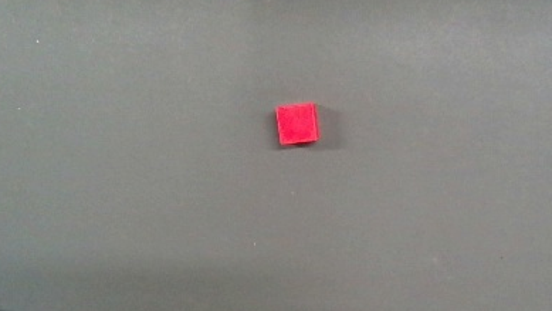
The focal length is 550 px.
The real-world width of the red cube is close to 4.1cm.
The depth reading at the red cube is 54.5cm.
